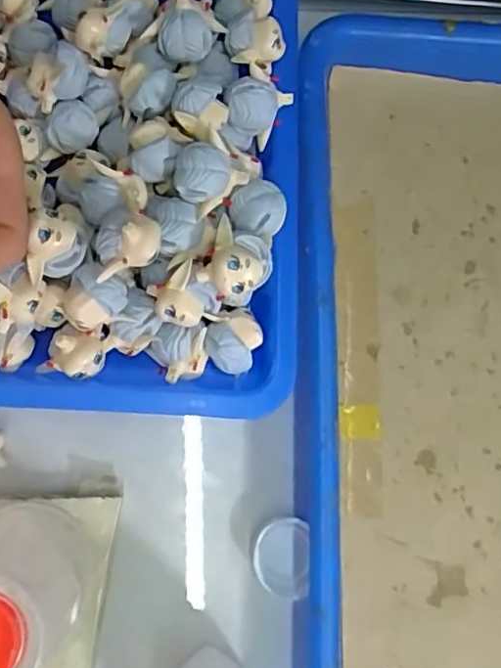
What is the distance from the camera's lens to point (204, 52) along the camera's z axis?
251mm

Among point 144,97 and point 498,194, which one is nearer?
point 144,97

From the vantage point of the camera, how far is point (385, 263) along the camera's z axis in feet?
0.951

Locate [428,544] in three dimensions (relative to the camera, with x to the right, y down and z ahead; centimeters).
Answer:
(7.4, 8.7, 28.2)

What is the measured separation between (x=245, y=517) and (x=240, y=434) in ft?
0.115

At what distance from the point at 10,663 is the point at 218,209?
6.73 inches

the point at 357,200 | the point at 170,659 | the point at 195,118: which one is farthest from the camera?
the point at 357,200

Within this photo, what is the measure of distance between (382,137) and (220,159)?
10.7 cm

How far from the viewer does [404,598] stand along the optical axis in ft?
0.919

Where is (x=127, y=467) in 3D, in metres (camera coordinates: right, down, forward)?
(-0.055, 0.057, 0.268)

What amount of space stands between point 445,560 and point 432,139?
0.643 feet

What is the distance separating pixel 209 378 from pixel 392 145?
0.491 feet

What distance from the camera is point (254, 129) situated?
9.92 inches

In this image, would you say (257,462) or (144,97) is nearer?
(144,97)

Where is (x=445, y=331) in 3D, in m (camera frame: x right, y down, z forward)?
(0.090, -0.004, 0.292)

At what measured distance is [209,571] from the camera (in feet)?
0.894

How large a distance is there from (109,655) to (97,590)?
3.0 cm

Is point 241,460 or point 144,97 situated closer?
point 144,97

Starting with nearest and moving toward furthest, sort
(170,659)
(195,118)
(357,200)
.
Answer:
(195,118) → (170,659) → (357,200)

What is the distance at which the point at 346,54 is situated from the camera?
0.931ft

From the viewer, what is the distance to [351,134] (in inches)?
11.48

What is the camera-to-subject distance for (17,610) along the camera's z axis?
0.192 meters

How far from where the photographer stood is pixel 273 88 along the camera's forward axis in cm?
24.9
